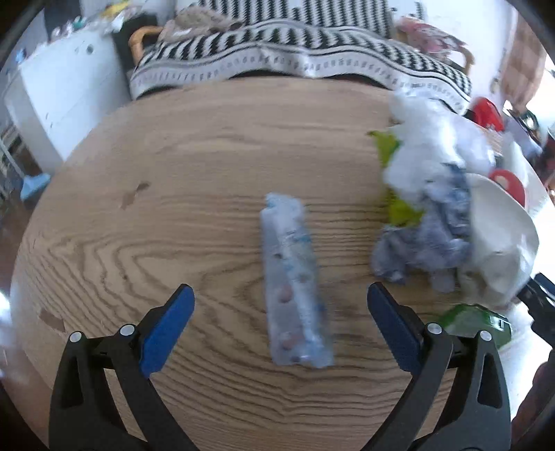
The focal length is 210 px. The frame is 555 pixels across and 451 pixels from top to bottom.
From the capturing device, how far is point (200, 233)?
0.153 metres

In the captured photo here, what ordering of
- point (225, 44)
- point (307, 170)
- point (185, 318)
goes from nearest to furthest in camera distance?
point (185, 318), point (307, 170), point (225, 44)

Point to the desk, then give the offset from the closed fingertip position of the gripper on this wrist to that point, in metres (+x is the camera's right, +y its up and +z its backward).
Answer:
[194,180], offset (-0.077, 0.075, -0.053)

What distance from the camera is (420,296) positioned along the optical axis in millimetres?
121

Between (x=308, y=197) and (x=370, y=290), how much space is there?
0.090 metres

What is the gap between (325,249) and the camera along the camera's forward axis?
0.144 m

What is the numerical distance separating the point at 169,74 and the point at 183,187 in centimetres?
83.5

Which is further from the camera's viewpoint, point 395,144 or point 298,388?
point 395,144

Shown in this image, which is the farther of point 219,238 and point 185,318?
point 219,238

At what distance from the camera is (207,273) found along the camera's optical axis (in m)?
0.137

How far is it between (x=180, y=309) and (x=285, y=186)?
0.124 metres

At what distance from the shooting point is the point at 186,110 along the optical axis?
0.880 ft

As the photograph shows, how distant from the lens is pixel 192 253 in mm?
145

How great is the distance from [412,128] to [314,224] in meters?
0.099

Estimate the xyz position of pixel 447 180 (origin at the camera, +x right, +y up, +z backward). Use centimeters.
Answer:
(9.1, 2.4, -8.6)

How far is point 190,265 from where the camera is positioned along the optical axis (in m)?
0.140

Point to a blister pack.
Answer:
(295, 287)

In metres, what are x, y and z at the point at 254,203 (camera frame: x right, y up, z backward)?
(-0.018, 0.017, -0.167)

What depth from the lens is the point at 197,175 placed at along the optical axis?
0.187 m
